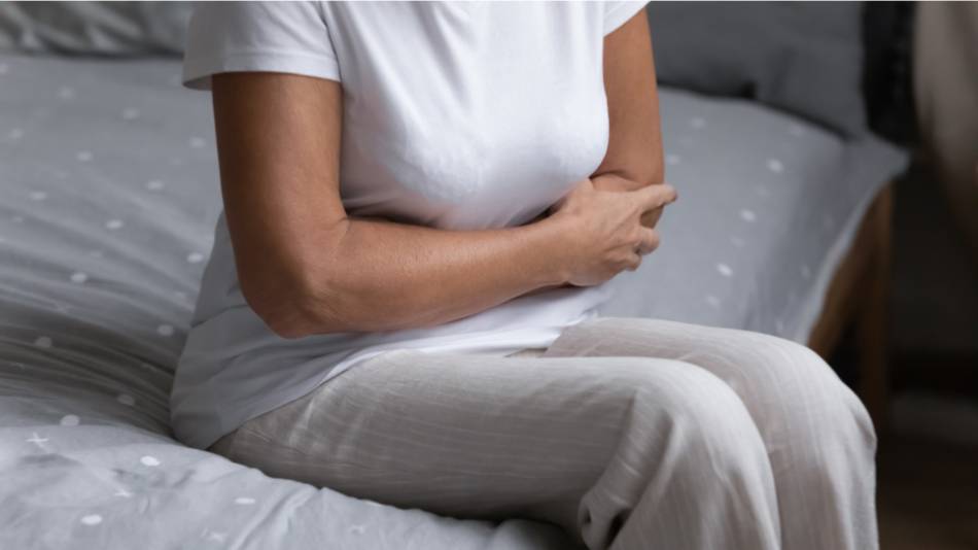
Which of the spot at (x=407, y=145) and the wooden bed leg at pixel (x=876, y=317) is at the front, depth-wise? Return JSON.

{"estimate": "spot at (x=407, y=145)"}

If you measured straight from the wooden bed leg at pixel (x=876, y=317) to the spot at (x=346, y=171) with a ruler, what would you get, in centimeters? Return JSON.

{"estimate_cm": 113.7}

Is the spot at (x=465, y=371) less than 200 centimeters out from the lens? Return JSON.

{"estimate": true}

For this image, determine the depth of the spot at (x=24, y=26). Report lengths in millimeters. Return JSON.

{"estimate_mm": 2342}

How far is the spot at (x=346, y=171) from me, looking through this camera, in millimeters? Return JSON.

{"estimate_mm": 1340}

